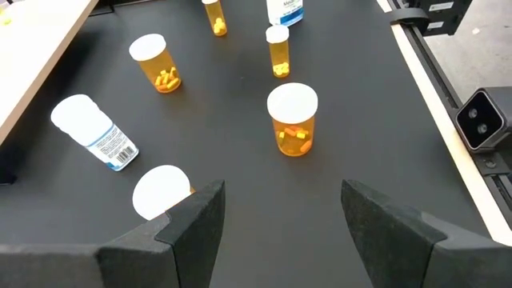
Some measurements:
If a zoomed-in crop is centered on the white bottle @ column 78, row 118 and I want it on the white cap @ column 292, row 101 instead, which way do I slide the crop, left or right?
right
Which direction, right or left as seen in the image, should the white bottle @ column 78, row 118 be nudged to get it farther from the white cap @ column 292, row 101?
left
